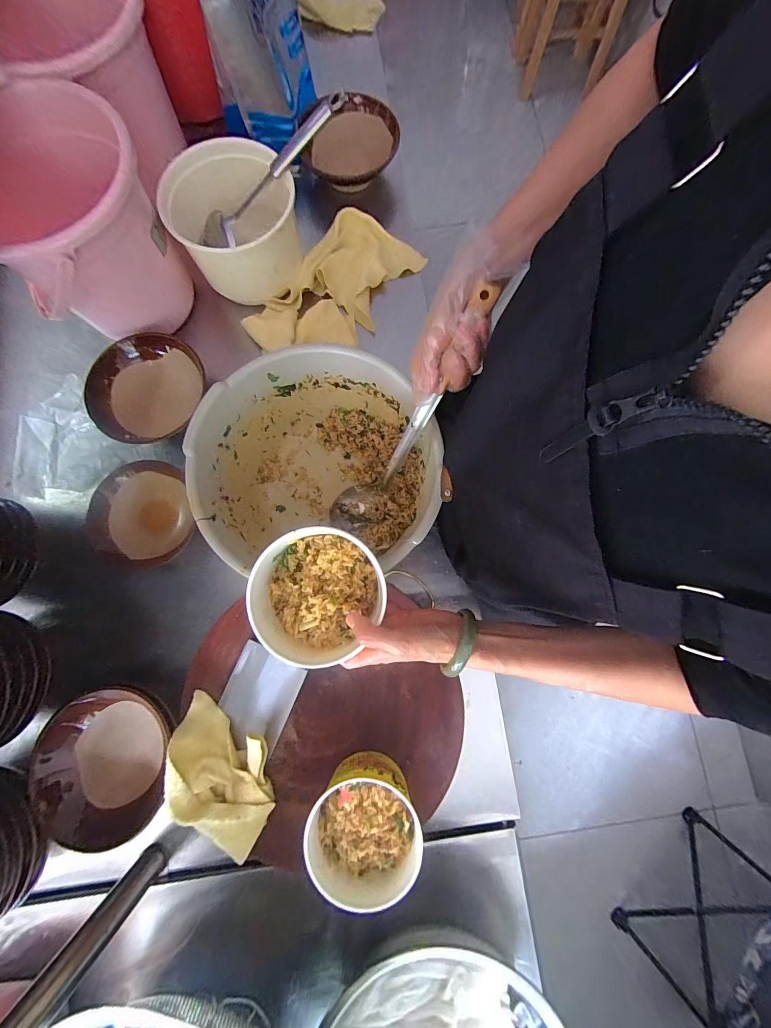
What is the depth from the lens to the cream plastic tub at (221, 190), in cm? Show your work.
Opposite edges: (236, 137), (236, 304)
Actual size across the view ≈ 27.2 cm
Size in the image = 304 − 137 = 167 px
Focal length ≈ 360 px
Distance = focal length × actual size / size in the image = 360 × 27.2 / 167 = 58.6 cm
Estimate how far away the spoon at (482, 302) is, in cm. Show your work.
Opposite edges: (483, 282), (344, 530)
Actual size across the view ≈ 35.0 cm
Size in the image = √((483 − 344)² + (530 − 282)²) = 284 px
Distance = focal length × actual size / size in the image = 360 × 35.0 / 284 = 44.4 cm
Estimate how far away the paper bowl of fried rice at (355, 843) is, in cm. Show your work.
Opposite edges: (362, 751), (362, 915)
Actual size across the view ≈ 19.6 cm
Size in the image = 915 − 751 = 164 px
Distance = focal length × actual size / size in the image = 360 × 19.6 / 164 = 43.0 cm
